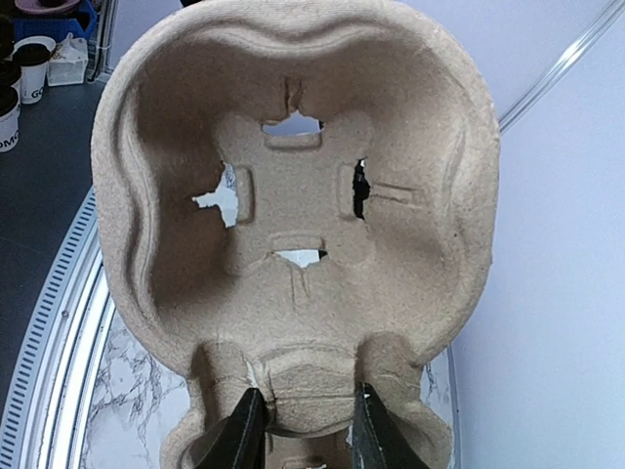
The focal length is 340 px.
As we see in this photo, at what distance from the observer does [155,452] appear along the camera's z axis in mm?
370

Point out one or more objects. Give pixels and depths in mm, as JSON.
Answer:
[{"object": "raised pulp tray", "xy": [293, 195], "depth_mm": 117}]

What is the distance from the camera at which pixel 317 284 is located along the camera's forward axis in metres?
0.110

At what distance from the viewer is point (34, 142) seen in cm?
51.7

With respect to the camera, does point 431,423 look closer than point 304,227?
Yes

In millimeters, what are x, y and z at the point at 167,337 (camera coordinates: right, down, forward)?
(-37, 29, 84)

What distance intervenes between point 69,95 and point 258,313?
824 mm

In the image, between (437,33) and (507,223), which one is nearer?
(437,33)

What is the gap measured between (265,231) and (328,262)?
0.083 ft

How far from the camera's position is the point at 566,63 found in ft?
2.007

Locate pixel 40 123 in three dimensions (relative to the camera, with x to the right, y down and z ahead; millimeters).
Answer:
(-567, -233, 542)

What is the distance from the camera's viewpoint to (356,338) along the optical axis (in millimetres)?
91

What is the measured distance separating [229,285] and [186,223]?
2.6cm

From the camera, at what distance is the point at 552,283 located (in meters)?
0.561

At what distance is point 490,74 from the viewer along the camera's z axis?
0.703 m

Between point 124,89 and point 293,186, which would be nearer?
point 124,89

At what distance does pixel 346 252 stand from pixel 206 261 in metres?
0.049

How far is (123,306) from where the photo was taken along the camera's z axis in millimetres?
79
